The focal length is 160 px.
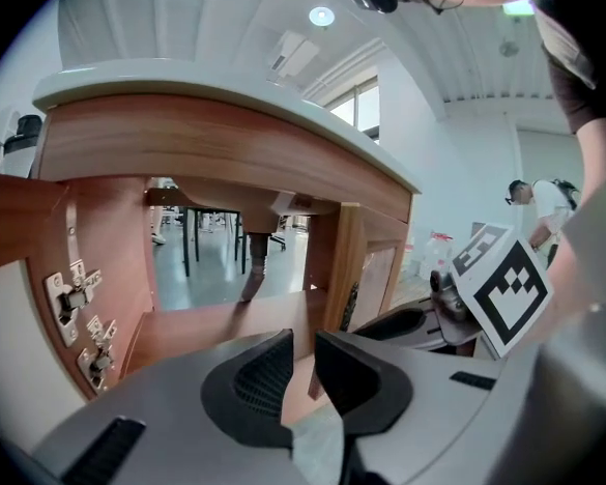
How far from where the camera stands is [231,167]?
0.402ft

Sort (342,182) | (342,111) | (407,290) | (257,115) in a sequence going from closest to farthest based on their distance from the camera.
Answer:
1. (257,115)
2. (342,182)
3. (407,290)
4. (342,111)

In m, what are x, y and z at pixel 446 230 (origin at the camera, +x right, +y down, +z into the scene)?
(2.127, -0.202, 1.839)

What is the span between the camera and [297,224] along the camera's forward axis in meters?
5.45

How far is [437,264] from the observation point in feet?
4.65

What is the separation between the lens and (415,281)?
4.623 feet

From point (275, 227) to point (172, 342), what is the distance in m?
0.30

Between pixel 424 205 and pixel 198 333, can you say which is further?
pixel 424 205

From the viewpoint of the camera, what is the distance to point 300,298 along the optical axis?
1.501 ft

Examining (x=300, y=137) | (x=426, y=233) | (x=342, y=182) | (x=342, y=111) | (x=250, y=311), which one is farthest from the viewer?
(x=342, y=111)

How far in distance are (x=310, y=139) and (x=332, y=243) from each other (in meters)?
0.42

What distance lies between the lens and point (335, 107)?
4.13 meters

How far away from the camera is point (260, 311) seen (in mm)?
364

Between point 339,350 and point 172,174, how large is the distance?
0.17 meters

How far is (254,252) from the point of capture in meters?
0.33

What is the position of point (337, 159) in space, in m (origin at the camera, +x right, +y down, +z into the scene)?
(0.043, -0.106, 0.185)

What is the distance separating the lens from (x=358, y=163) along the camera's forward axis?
0.21m

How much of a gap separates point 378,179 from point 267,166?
19.4 cm

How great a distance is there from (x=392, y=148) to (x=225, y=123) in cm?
344.3

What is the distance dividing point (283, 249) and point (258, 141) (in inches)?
68.14

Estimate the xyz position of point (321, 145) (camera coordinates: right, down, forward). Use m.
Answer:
(0.022, -0.115, 0.169)

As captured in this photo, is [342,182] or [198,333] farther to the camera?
[198,333]

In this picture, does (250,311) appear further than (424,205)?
No
